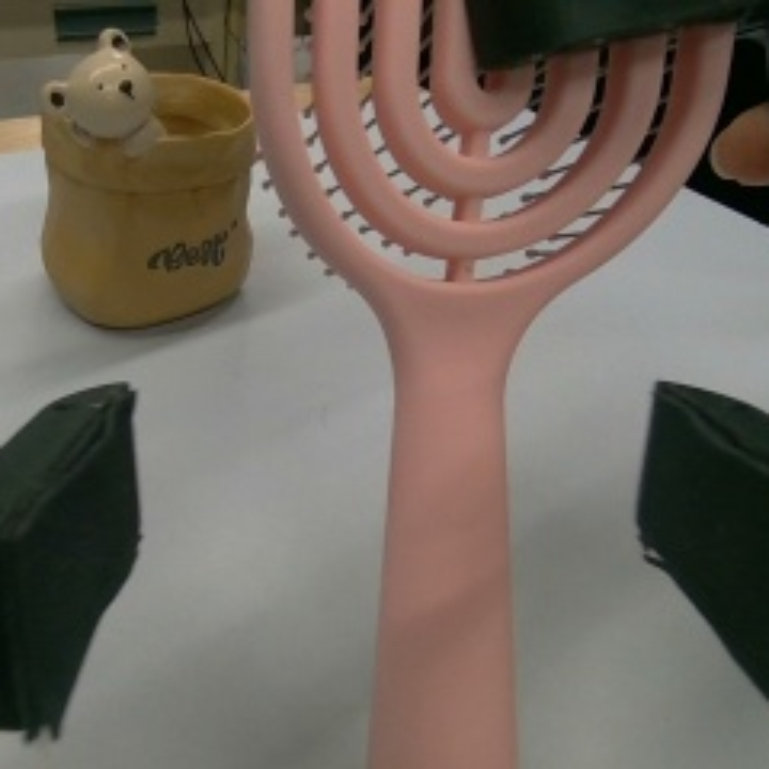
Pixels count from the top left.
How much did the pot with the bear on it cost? Can't tell from the photo.
To pick up the pot at (152, 206), how wide is it across? 7.2 cm
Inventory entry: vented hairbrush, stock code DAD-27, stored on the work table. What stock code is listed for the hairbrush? DAD-27
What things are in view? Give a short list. Hairbrush, bear pot, table, dark gripper jaws, a fingertip
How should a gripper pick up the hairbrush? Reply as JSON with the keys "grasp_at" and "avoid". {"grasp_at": "the smooth handle", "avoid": "the bristles"}
